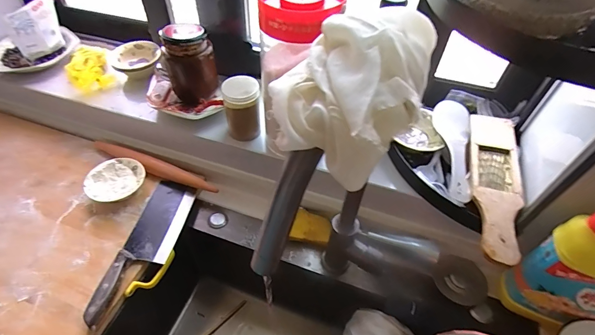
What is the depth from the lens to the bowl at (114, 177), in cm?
65.5
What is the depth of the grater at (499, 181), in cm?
50.4
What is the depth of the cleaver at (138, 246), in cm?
57.1
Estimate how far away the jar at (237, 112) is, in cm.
60.2
